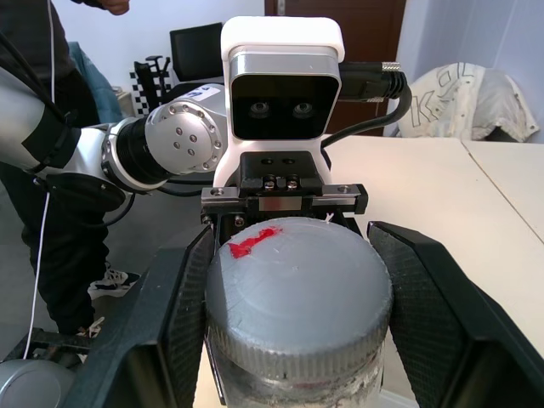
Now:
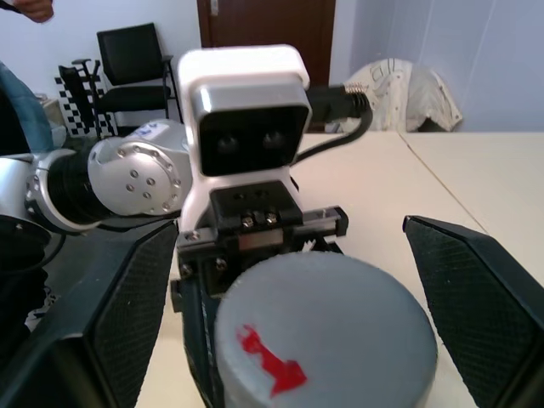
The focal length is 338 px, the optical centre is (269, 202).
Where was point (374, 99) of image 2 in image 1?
[438, 105]
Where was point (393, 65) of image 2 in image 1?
[464, 69]
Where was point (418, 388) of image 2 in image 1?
moved
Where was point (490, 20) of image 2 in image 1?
out of view
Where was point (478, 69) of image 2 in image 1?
out of view
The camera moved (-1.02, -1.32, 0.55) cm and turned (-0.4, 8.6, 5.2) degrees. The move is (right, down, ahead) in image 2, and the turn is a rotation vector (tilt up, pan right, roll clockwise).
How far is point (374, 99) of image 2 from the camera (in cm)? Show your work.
Same point in image 1: (438, 105)
Lens distortion: small
With the camera's turn undone = (438, 105) rotated by (0.4, -8.6, -5.2) degrees = (370, 96)
Shift in x = 370 - 374 = -4 px, too small to triangulate
Estimated depth ≈ 123.5 cm
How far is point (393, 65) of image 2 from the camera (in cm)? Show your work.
Same point in image 1: (464, 69)
Lens distortion: small
With the camera's turn undone = (464, 69) rotated by (0.4, -8.6, -5.2) degrees = (390, 62)
Shift in x = 390 - 393 = -3 px, too small to triangulate
Estimated depth ≈ 115.4 cm
